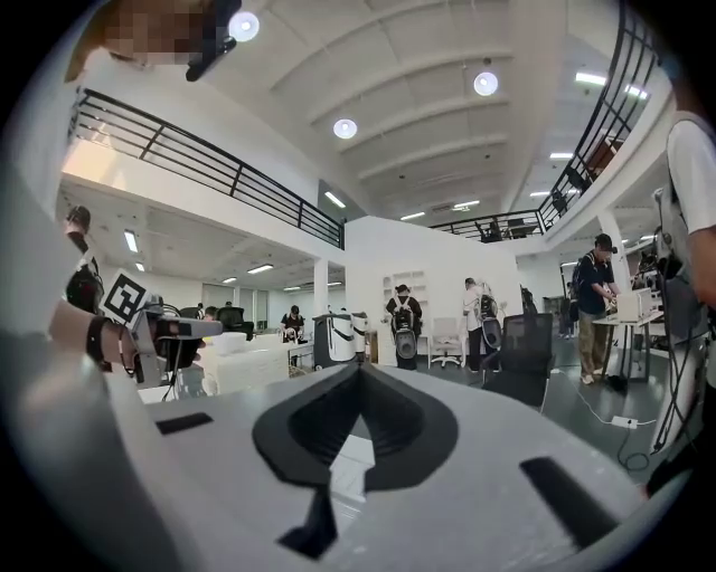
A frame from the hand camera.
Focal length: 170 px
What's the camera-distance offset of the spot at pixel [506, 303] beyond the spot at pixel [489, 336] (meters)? 0.53m
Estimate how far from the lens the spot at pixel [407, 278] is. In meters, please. 3.63m
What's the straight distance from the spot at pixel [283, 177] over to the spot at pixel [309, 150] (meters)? 1.28m
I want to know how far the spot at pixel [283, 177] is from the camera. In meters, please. 3.40m
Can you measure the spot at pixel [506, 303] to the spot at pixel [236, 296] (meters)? 8.47m
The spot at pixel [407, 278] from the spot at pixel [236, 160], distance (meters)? 4.18m
